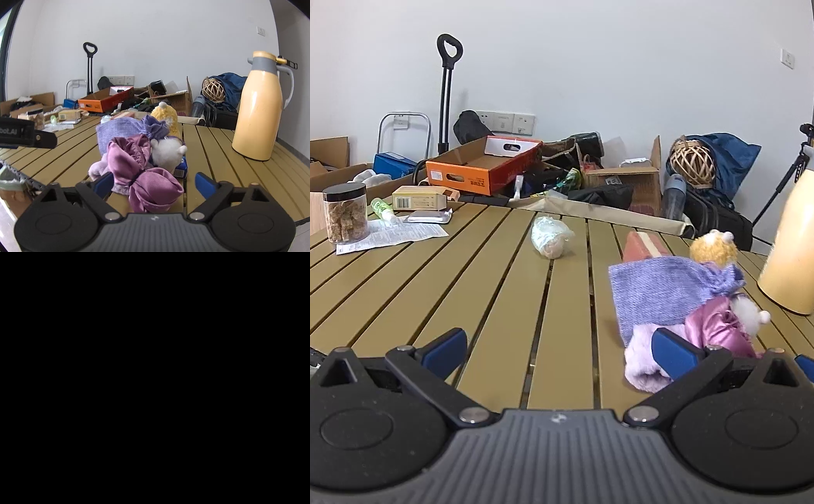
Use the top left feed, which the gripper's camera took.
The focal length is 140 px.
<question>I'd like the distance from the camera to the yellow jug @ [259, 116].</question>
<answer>30.8 cm or so.</answer>
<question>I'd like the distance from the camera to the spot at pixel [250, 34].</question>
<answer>84.6 cm or so.</answer>
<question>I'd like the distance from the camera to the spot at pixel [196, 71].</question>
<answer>106.8 cm or so.</answer>
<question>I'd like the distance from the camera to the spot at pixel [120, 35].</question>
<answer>103.9 cm or so.</answer>
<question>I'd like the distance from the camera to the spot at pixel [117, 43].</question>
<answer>107.0 cm or so.</answer>
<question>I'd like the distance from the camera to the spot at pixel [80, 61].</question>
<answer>116.3 cm or so.</answer>
